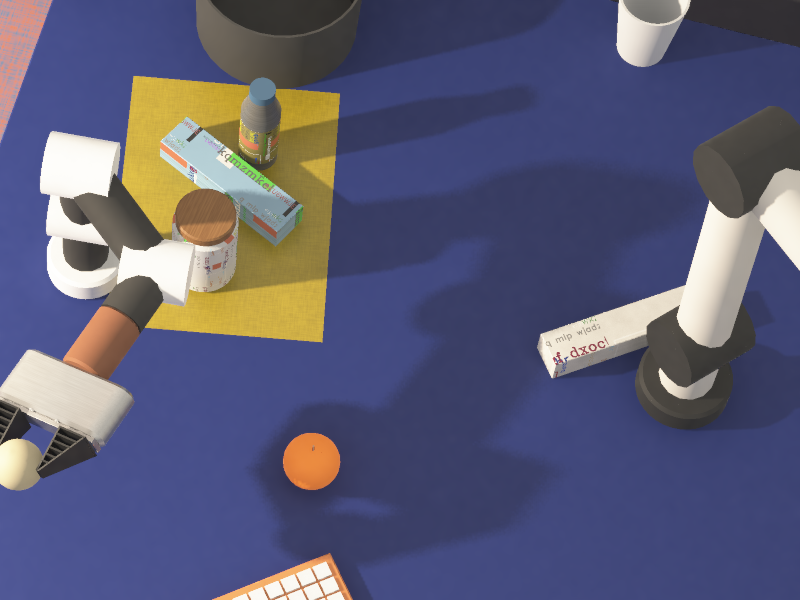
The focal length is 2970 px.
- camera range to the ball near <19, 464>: 3.05 meters
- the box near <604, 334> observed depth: 3.37 meters
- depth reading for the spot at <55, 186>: 3.15 meters
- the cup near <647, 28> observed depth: 3.50 meters
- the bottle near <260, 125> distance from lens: 3.39 meters
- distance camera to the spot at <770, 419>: 3.38 meters
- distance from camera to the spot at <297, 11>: 3.58 meters
